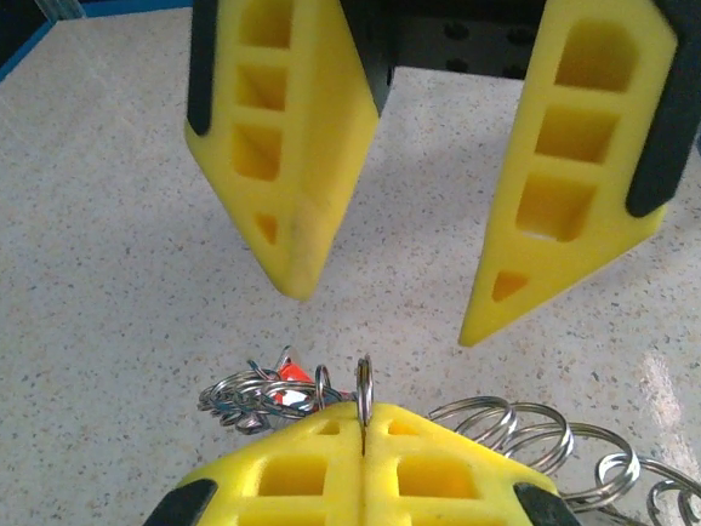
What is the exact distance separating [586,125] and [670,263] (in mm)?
261

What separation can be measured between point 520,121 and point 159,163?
0.405 m

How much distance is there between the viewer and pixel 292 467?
7.2 centimetres

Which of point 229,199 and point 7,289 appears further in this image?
point 7,289

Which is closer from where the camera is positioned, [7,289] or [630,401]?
[630,401]

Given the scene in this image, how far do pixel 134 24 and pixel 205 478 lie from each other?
0.679m

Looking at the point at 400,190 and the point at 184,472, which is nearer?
the point at 184,472

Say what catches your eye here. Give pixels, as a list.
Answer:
- red tag [289,376]
- keyring [517,435]

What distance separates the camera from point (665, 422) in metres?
0.232

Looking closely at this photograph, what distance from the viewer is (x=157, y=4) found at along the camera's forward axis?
2.089ft

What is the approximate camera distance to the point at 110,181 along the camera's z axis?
1.368ft

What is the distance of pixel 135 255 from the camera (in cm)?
35.9

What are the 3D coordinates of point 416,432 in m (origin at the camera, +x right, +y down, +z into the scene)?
(0.011, 0.028, 0.079)

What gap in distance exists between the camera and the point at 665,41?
0.218 feet

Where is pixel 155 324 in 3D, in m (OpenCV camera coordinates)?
(-0.131, 0.041, 0.319)

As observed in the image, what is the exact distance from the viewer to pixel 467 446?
73mm

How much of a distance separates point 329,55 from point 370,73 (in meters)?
0.031

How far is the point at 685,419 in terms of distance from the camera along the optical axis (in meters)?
0.231
